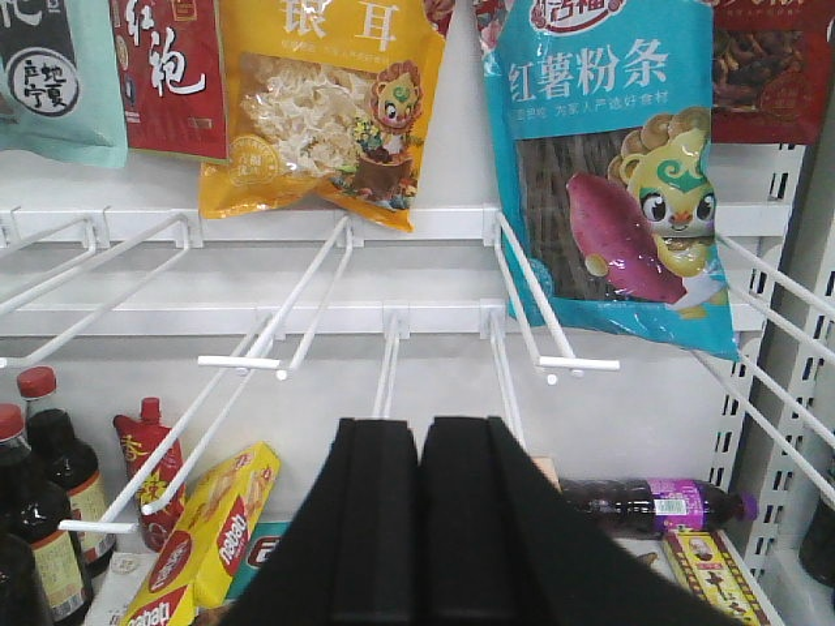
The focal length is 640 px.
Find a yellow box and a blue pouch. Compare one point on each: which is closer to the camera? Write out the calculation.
Yellow box: at (189, 579), depth ≈ 53.9 cm
Blue pouch: at (598, 84), depth ≈ 46.8 cm
Comparison: 46.8 < 53.9
Answer: blue pouch
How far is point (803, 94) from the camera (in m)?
0.511
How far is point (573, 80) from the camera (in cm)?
47.8
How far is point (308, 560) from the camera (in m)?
0.079
